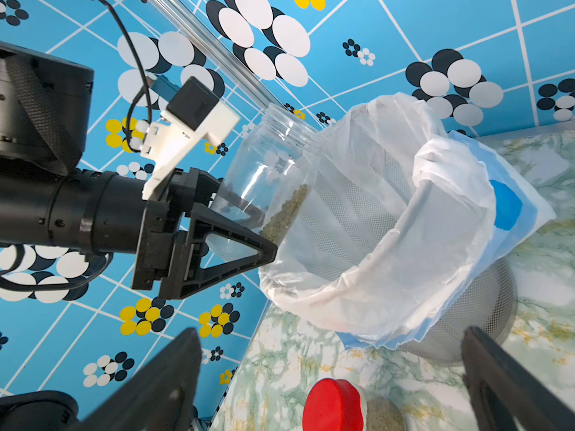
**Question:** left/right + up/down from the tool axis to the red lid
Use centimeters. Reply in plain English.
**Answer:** Correction is 0.7 cm right and 25.8 cm down.

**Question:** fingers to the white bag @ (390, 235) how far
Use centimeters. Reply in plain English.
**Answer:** The fingertips are 12.2 cm from the white bag.

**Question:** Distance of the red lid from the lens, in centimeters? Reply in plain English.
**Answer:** Close to 30.5 cm.

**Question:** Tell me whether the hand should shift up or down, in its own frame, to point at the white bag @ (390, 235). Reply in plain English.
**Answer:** Move the gripper down.

